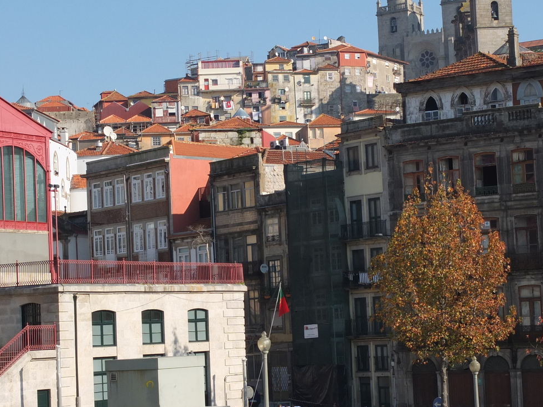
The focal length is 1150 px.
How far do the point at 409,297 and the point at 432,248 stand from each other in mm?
2376

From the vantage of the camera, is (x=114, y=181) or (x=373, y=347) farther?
(x=114, y=181)

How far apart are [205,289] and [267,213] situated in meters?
18.2

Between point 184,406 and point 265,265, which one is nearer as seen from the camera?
point 184,406

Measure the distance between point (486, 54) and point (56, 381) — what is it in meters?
34.4

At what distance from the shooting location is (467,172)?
2312 inches

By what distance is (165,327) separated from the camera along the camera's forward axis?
155 ft

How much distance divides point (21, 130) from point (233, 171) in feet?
71.4

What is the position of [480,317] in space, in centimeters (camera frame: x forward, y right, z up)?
(4904, 897, -491)

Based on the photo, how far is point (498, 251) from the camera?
50484mm

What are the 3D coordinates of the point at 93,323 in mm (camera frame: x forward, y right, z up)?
(44592, -6926, -4671)

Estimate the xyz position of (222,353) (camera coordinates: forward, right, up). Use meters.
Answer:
(49.88, -2.13, -6.54)

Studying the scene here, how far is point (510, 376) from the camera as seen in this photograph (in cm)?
5564

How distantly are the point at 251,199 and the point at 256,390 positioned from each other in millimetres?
11298

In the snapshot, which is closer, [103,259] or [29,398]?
[29,398]

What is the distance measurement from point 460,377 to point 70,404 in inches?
889

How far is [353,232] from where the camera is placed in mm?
63481

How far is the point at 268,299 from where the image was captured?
66.1 m

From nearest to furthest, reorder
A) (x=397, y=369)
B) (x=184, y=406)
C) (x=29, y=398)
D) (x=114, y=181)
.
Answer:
1. (x=184, y=406)
2. (x=29, y=398)
3. (x=397, y=369)
4. (x=114, y=181)

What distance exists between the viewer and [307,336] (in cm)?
6387

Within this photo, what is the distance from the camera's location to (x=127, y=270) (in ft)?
153

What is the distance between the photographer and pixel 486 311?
4923 centimetres

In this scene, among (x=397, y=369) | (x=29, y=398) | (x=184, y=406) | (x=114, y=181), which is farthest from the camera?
(x=114, y=181)
